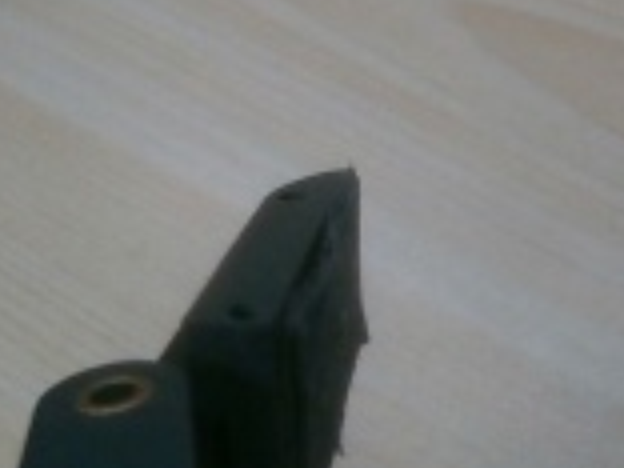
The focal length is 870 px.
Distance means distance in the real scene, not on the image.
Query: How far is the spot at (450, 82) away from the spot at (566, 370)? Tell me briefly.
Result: That's roughly 2.6 inches.
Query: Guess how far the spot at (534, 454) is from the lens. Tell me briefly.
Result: Roughly 5.6 inches.
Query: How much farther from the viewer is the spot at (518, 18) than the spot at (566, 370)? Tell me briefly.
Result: 1.4 inches behind.
